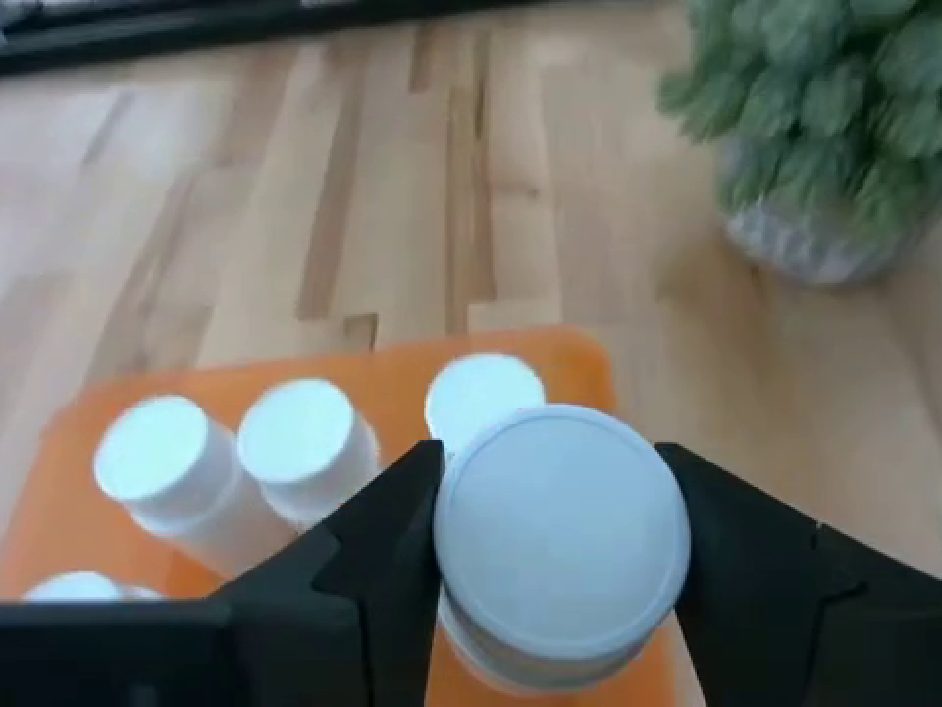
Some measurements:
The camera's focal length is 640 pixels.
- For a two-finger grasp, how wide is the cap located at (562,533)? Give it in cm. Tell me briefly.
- The physical width of the cap located at (562,533) comes out to 3.5 cm.
